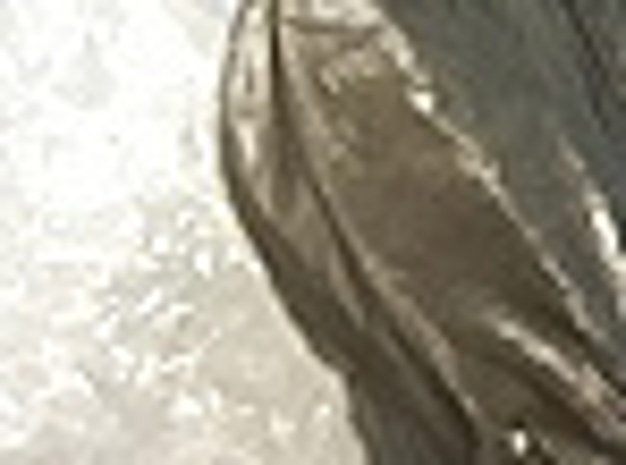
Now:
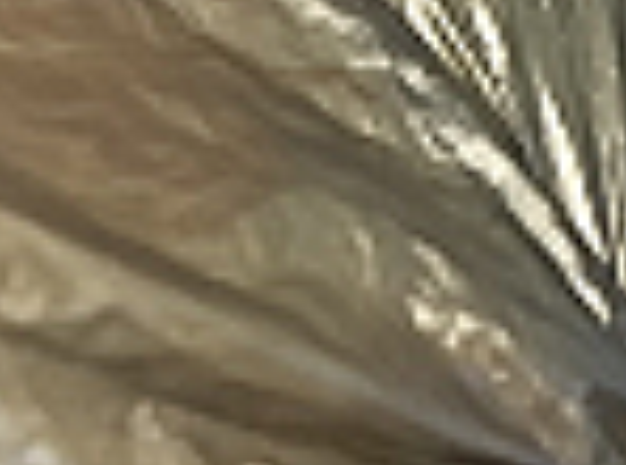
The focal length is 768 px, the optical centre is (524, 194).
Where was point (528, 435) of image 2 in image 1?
out of view
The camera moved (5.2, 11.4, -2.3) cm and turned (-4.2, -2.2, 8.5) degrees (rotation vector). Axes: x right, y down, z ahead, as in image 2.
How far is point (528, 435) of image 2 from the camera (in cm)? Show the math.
In image 1: out of view, so can't triangulate
Estimated depth ≈ 12.4 cm
